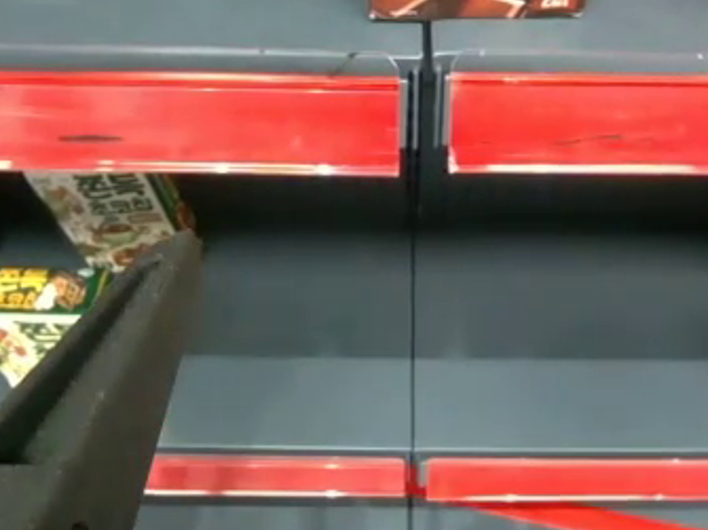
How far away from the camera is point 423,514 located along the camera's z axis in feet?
3.094

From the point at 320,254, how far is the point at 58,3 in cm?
45.7

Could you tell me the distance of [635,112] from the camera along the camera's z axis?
0.280 metres

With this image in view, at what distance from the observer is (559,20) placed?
0.959ft

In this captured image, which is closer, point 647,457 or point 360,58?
point 360,58

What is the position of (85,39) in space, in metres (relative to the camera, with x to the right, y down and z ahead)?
(-0.108, -0.091, 0.291)

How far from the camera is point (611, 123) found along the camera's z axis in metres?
0.283

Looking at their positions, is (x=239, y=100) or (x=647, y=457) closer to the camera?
(x=239, y=100)

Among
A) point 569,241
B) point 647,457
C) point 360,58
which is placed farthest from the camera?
point 569,241

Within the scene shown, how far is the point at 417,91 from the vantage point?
0.283m

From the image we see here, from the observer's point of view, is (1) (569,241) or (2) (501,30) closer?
(2) (501,30)

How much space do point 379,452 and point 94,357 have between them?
54.8 cm

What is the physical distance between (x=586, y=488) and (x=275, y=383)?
1.006 feet

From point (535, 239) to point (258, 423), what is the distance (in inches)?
13.77

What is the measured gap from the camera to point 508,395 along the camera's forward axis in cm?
64.4

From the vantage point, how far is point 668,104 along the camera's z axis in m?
0.277

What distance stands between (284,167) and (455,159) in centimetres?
7.2

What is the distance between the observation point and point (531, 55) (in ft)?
0.915

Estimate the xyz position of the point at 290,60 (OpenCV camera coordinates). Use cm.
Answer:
(-2.5, -8.2, 28.2)

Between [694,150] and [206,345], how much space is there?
508mm

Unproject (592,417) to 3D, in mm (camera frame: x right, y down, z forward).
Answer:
(223, 142, 626)

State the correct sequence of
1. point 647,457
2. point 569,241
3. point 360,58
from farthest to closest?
1. point 569,241
2. point 647,457
3. point 360,58

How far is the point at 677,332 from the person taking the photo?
0.673m
